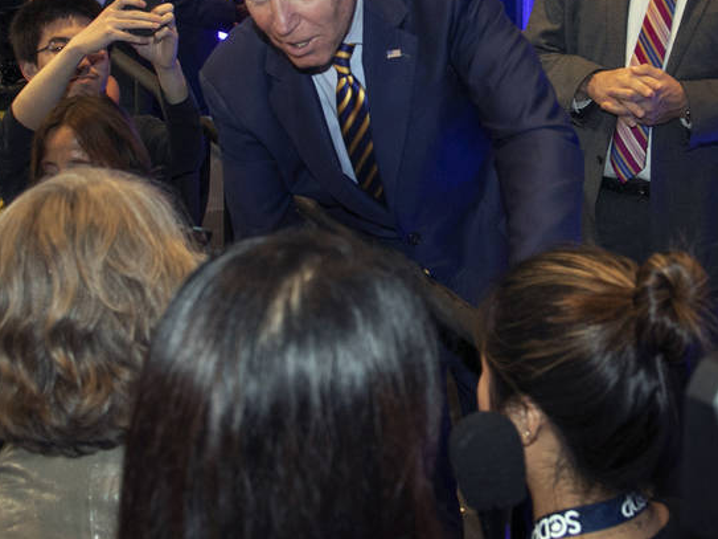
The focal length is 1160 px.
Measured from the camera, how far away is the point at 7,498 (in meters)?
1.26

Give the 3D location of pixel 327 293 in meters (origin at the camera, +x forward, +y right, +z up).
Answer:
(0.82, -0.02, -0.02)

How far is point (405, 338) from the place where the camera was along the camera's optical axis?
0.85 m

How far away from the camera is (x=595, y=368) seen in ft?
4.23

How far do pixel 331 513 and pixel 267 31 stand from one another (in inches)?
52.7

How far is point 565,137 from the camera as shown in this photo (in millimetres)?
2029

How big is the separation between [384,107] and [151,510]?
1.38m

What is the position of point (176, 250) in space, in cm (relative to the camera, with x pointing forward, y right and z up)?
(138, -22, 2)

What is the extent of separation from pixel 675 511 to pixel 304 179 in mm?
1124

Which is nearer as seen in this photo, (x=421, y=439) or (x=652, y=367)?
(x=421, y=439)

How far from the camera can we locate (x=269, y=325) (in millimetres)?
801

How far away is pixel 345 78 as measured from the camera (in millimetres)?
2147

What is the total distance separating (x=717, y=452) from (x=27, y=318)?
2.65ft

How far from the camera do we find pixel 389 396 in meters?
0.82

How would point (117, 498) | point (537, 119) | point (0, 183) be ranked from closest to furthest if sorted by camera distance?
point (117, 498)
point (537, 119)
point (0, 183)

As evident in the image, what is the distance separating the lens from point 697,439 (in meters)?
0.78

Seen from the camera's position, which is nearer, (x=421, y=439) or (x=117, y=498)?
(x=421, y=439)

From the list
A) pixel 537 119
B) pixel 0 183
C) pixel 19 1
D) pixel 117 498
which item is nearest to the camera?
pixel 117 498

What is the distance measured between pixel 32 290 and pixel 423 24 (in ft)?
3.45

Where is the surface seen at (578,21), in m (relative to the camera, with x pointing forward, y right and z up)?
(2.97, 0.55, 0.62)

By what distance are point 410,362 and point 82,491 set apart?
563mm

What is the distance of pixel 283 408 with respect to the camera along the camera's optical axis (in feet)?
2.59

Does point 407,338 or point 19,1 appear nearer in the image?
point 407,338
